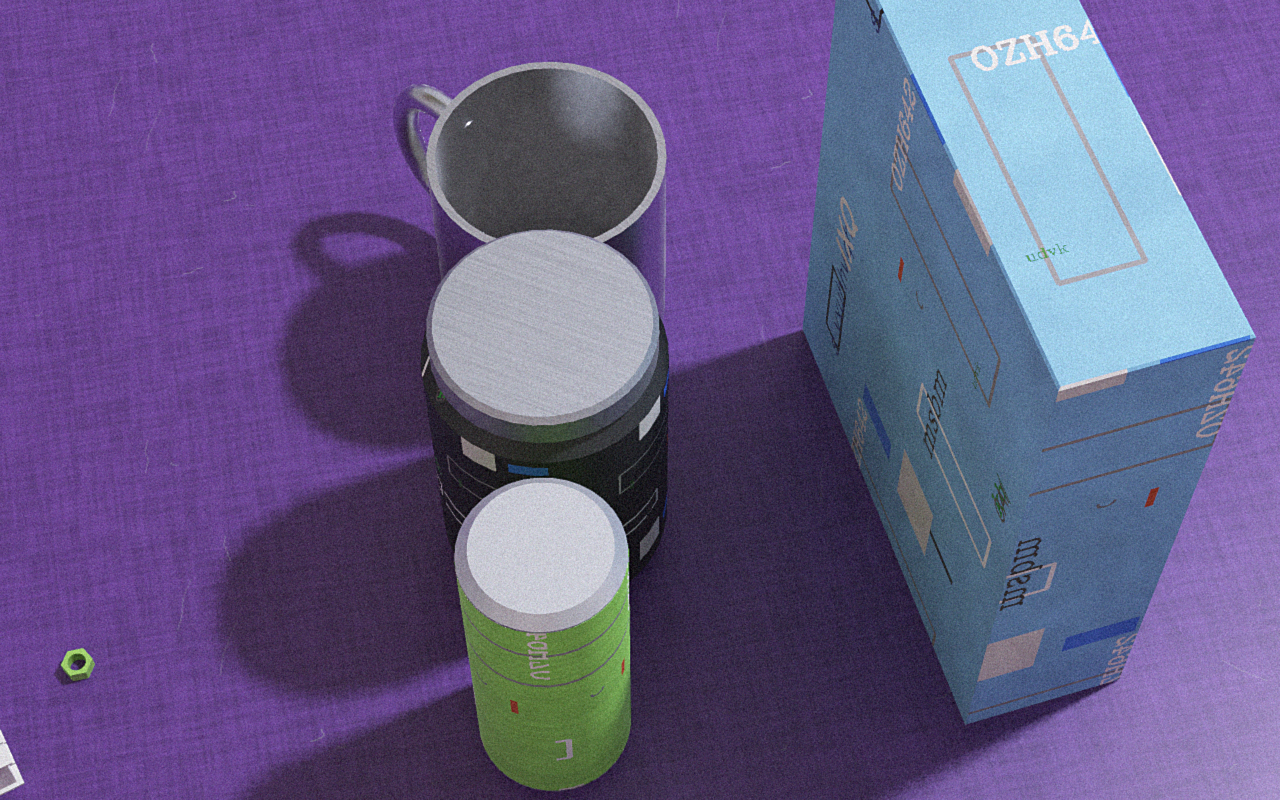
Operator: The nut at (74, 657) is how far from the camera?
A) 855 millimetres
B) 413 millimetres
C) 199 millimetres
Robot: A) 855 millimetres
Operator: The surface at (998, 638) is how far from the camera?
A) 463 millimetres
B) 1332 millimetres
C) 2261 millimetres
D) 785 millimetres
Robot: D) 785 millimetres
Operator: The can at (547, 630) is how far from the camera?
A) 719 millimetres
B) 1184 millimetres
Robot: A) 719 millimetres
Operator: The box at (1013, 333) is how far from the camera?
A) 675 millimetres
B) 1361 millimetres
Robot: A) 675 millimetres
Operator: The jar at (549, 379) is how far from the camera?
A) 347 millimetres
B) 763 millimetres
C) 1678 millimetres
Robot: B) 763 millimetres
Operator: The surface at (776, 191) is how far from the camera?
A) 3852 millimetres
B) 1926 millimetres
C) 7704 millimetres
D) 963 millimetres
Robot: D) 963 millimetres
